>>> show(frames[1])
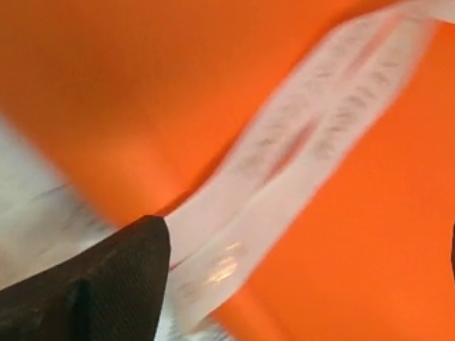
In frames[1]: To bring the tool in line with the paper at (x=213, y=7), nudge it left.
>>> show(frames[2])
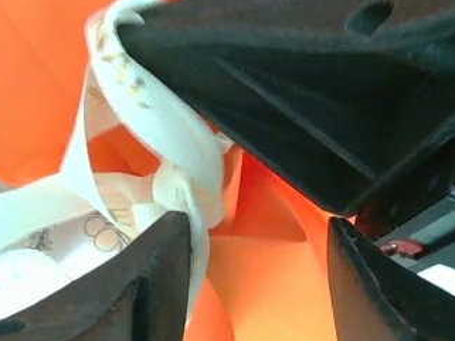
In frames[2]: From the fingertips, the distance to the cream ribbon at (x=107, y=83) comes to 5.3 cm.
